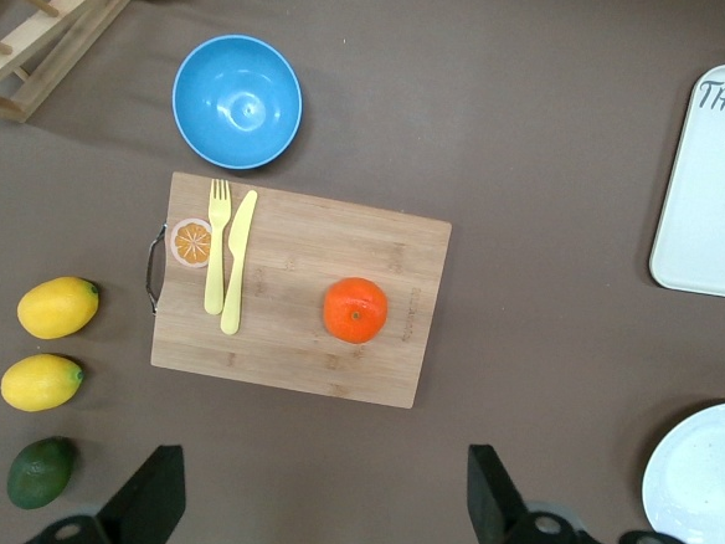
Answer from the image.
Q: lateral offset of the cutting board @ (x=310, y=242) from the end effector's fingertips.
46 millimeters left.
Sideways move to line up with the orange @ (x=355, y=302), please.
7 millimeters right.
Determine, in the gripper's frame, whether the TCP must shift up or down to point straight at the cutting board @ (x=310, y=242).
Up.
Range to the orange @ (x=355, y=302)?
About 528 millimeters.
